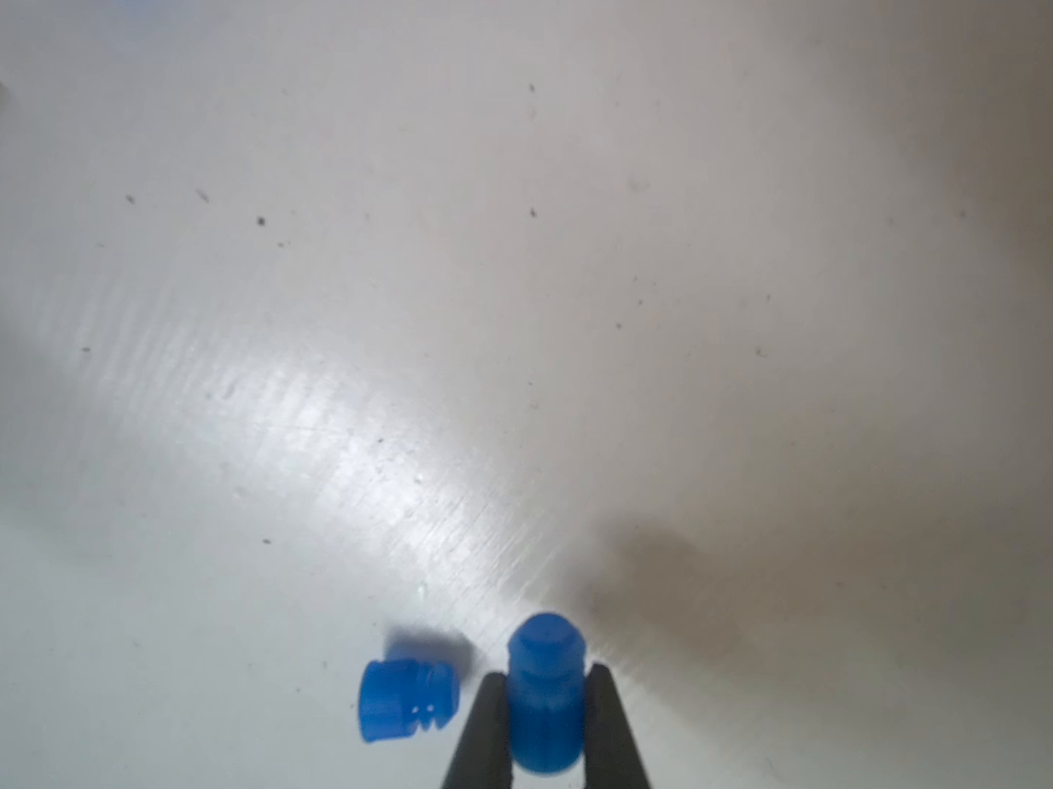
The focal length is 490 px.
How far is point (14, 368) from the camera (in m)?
0.117
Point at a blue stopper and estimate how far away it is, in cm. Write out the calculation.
Position in the image: (547, 642)
Edge pixels: (507, 692), (583, 694)
Size in pixels = sqrt((583 - 507)**2 + (694 - 692)**2) = 76 px
Physical size ~ 1.3 cm
Depth = focal length * physical size / size in pixels = 490 * 1.3 / 76 = 8.4 cm
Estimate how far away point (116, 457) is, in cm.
11.8
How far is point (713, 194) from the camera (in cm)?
9.5
